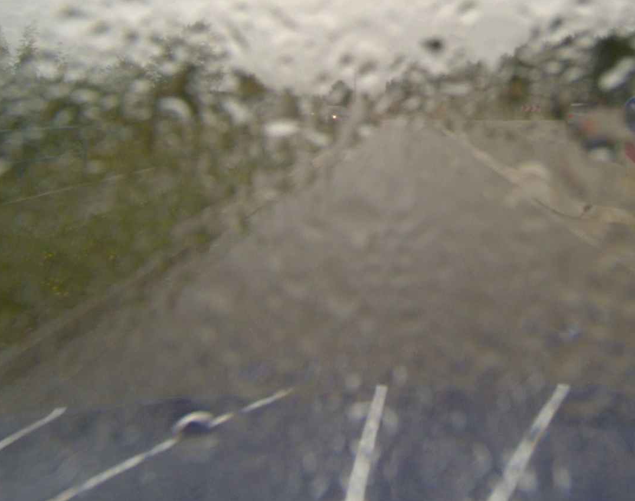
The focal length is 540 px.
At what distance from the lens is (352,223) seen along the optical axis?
8111 mm

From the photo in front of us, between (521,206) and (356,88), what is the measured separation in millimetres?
66870

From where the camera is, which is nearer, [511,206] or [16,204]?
[511,206]

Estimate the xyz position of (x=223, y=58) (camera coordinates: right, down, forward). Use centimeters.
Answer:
(-503, -1021, 2815)

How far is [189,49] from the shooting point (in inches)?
1072

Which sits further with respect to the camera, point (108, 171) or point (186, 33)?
point (186, 33)

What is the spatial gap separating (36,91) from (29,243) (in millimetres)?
9397

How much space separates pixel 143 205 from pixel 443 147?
15208mm

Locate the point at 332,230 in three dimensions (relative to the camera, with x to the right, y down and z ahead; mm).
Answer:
(247, -305, 7880)

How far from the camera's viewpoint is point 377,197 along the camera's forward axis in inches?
428

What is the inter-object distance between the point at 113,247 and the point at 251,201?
132 inches

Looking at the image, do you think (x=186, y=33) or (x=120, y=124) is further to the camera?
(x=186, y=33)

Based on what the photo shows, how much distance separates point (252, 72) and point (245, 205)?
62.0 meters

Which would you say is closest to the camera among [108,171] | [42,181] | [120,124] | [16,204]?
[16,204]

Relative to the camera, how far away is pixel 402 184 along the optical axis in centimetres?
1209

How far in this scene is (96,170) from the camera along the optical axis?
13.8m

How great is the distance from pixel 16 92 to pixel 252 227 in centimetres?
848

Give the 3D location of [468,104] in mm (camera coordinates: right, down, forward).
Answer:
(12575, -11858, 42200)

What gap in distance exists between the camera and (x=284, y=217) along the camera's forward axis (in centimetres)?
884

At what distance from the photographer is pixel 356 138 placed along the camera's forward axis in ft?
87.1

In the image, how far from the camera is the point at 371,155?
60.2 feet

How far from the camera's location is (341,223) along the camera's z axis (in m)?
8.23

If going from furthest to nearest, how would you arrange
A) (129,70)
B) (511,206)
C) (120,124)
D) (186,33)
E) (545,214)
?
(129,70) > (186,33) > (120,124) > (511,206) > (545,214)
